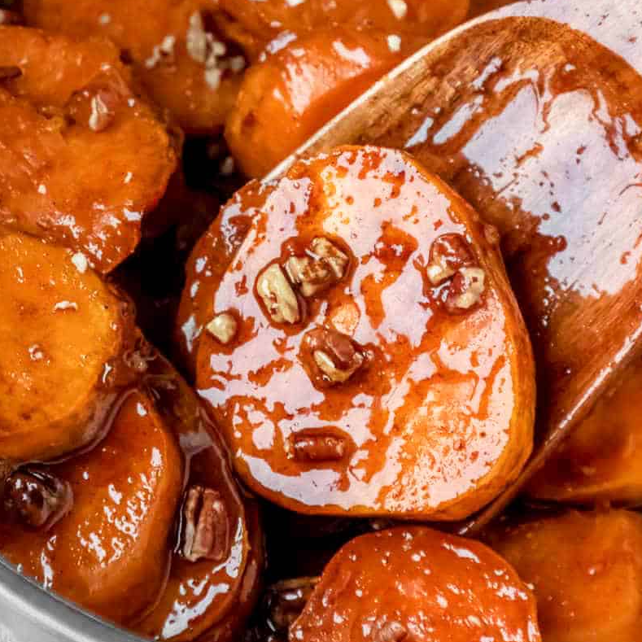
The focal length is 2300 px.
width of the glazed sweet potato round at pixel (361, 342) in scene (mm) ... 65
